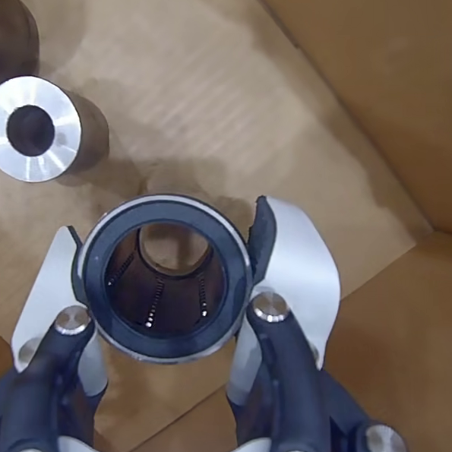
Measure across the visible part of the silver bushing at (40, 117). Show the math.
Actual size ~ 3.6 cm
Edge pixels: (30, 76), (56, 177)
Apparent size = sqrt((56 - 30)**2 + (177 - 76)**2) = 104 px
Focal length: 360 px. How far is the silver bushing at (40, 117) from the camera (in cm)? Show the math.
Depth = focal length * actual size / apparent size = 360 * 3.6 / 104 = 12.5 cm
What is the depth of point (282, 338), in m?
0.078
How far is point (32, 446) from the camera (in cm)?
6.2
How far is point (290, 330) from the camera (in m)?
0.080
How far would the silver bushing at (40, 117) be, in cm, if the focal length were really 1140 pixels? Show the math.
Depth = focal length * actual size / apparent size = 1140 * 3.6 / 104 = 39.5 cm
